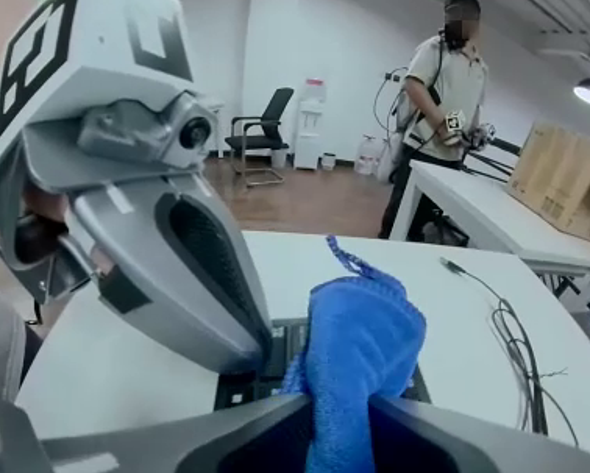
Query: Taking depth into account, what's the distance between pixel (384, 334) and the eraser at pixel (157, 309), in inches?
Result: I can't answer that: there isn't an eraser in the photo.
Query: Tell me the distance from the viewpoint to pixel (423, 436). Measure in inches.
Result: 1.8 inches
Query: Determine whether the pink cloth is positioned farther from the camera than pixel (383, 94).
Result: No pink cloth in view, so I can't say.
